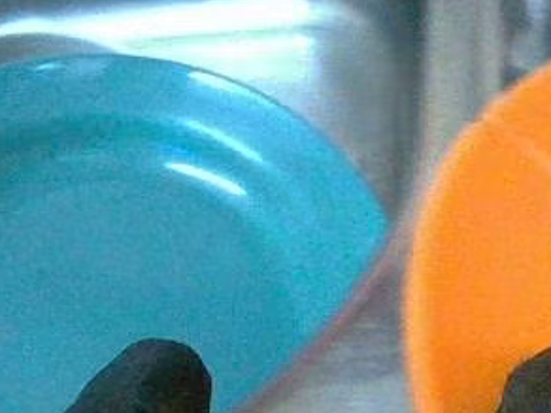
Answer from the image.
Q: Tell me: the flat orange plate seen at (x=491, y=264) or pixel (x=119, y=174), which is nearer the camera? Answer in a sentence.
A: In the depth comparison of the flat orange plate seen at (x=491, y=264) and pixel (x=119, y=174), the closer one is the flat orange plate seen at (x=491, y=264).
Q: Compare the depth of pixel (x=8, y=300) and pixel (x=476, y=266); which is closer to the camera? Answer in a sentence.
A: For pixel (x=8, y=300) versus pixel (x=476, y=266), closer to the camera is pixel (x=476, y=266).
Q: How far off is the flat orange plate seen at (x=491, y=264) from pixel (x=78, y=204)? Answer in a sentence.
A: The actual distance between pixel (x=78, y=204) and the flat orange plate seen at (x=491, y=264) is close to 22.7 centimetres.
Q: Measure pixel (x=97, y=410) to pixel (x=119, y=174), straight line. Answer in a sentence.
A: The straight-line distance between pixel (x=97, y=410) and pixel (x=119, y=174) is 24.7 centimetres.
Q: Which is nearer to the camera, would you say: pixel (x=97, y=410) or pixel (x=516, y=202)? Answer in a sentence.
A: From the camera's viewpoint, the closer of pixel (x=97, y=410) and pixel (x=516, y=202) is pixel (x=97, y=410).
